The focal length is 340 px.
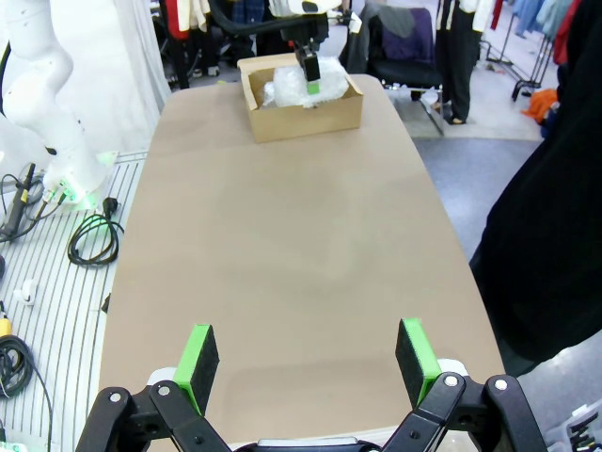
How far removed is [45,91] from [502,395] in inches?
34.24

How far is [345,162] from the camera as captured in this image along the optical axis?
67.8 centimetres

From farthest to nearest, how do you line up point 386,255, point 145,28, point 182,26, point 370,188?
point 145,28, point 182,26, point 370,188, point 386,255

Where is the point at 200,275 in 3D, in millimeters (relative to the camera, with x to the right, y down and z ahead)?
(-160, 67, 526)

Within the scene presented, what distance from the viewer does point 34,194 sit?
0.84 m

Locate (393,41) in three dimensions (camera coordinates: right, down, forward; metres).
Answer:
(0.620, -1.284, 2.005)

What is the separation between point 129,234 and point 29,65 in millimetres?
455

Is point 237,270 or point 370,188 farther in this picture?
point 370,188

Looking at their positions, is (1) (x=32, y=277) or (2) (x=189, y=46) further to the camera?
(2) (x=189, y=46)

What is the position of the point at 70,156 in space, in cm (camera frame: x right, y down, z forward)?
(-59.0, -19.4, 72.0)

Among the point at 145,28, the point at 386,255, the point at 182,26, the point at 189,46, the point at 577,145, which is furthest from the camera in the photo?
the point at 189,46

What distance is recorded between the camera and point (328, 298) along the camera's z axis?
49.8cm

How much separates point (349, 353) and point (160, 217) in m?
0.41

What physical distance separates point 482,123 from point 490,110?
11.48 inches

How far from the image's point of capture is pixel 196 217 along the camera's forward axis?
0.60 meters

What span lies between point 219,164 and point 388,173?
1.124 ft

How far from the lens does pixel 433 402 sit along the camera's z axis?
0.08 m

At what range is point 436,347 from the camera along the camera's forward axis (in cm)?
44.3

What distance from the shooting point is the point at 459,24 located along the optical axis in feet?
5.74

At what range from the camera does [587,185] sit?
0.36 meters

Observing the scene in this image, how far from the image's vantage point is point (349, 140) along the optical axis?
722mm

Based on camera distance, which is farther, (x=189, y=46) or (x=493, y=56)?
(x=493, y=56)

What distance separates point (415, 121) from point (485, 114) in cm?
71.8
